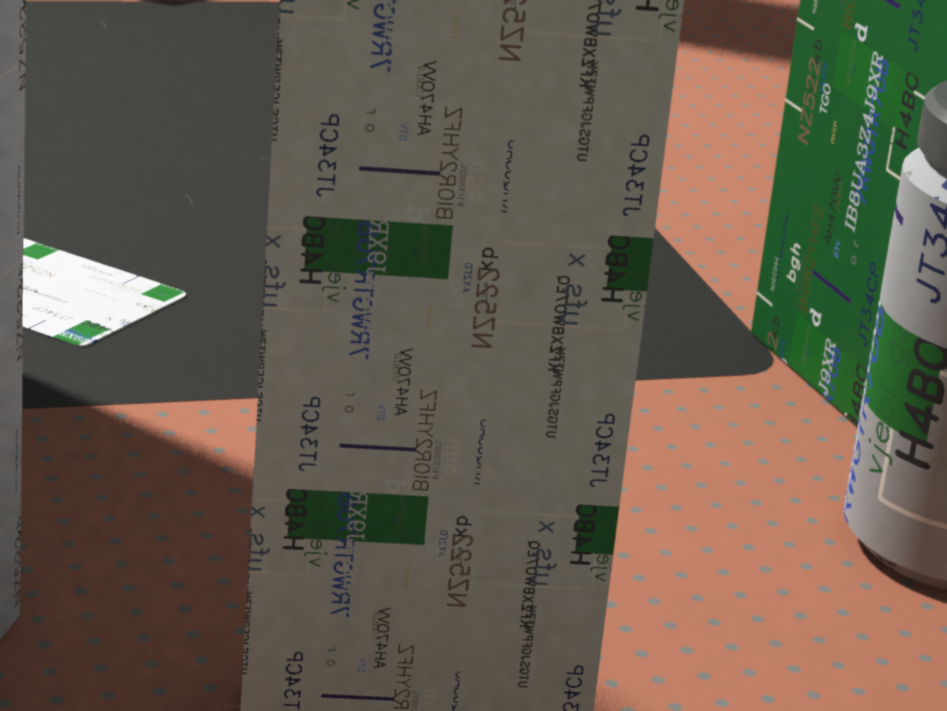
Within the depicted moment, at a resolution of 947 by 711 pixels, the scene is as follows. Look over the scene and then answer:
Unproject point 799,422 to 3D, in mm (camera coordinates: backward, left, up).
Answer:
(-713, -97, -20)

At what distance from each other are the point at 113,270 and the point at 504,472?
0.341m

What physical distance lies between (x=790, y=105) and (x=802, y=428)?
0.334 ft

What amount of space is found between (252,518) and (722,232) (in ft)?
1.388

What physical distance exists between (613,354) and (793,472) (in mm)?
247

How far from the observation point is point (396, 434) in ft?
1.478

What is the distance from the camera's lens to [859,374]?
2.323 ft

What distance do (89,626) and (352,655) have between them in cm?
12.4

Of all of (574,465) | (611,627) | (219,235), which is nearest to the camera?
(574,465)

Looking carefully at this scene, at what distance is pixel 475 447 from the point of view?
452 millimetres

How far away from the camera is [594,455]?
454mm

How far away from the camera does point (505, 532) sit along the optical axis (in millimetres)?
460

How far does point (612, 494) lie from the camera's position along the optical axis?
18.04 inches

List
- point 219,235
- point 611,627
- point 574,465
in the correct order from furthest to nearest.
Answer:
point 219,235
point 611,627
point 574,465

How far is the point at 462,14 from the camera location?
1.368 feet

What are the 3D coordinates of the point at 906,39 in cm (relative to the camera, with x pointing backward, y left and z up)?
(-67.0, -12.2, 8.9)

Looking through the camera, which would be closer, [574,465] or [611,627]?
[574,465]

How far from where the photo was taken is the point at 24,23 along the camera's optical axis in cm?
51.2

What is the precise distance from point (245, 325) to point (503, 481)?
297 mm

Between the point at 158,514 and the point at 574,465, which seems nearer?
the point at 574,465

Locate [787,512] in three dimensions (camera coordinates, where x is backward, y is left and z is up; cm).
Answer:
(-65.9, -8.7, -4.3)

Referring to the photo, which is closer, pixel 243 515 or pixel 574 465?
pixel 574 465

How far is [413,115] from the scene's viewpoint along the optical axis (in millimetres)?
424
